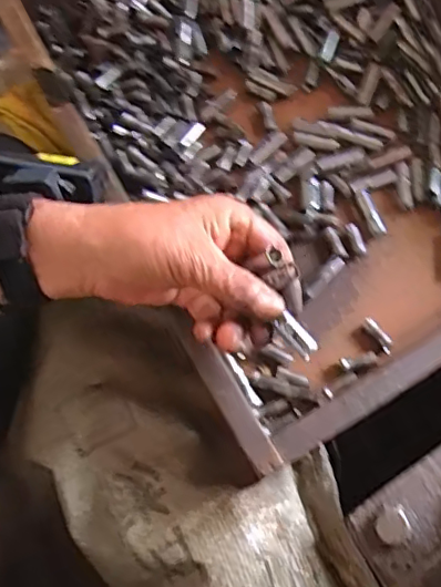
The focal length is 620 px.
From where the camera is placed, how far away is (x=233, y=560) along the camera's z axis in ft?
1.316

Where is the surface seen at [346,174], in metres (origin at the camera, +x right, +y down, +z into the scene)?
(0.100, -0.095, 0.478)

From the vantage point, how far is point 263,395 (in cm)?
44.4

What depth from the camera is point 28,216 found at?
349mm

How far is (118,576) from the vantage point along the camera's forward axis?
43.3 centimetres

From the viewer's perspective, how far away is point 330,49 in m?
0.505

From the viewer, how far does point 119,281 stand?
0.353 m

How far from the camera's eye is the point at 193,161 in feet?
1.602

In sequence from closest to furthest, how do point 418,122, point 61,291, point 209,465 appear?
point 61,291, point 209,465, point 418,122

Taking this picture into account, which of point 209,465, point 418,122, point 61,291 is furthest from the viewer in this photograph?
point 418,122

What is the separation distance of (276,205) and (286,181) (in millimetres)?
23

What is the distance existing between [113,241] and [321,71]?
0.278m

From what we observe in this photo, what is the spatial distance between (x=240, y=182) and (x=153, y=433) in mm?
193

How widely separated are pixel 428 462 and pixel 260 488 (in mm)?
111

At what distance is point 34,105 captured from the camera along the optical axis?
0.524 metres

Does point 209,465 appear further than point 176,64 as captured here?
No

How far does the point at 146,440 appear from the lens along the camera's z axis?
445 millimetres

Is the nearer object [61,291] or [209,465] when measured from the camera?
[61,291]

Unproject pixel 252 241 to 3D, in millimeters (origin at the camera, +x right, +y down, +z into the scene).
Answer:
(19, -31, 361)

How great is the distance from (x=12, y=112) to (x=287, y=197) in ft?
0.836

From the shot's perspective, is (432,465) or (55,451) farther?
(55,451)

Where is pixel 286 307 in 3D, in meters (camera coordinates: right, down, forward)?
(0.039, 0.006, 0.361)

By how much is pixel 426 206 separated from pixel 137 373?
25.3 centimetres
